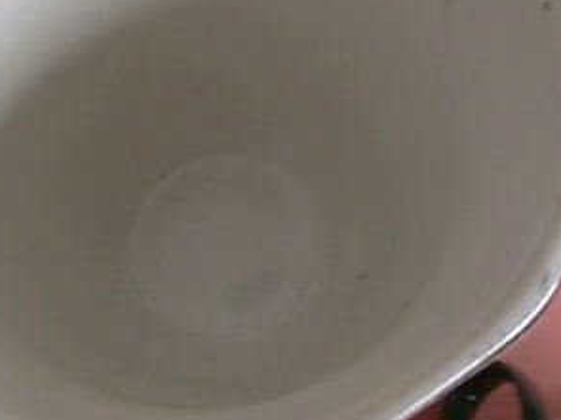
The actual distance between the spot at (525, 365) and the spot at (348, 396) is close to 30.6 centimetres.
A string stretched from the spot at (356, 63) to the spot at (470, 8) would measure 2.6 centimetres.
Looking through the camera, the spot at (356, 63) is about 10.8 centimetres away.
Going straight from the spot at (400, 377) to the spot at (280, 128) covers 7.3 centimetres.
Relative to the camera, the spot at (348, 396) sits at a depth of 6.4 centimetres.
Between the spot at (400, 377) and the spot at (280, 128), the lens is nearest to the spot at (400, 377).
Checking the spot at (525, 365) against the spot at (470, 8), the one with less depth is the spot at (470, 8).
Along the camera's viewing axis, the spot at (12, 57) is 10.0 centimetres out.
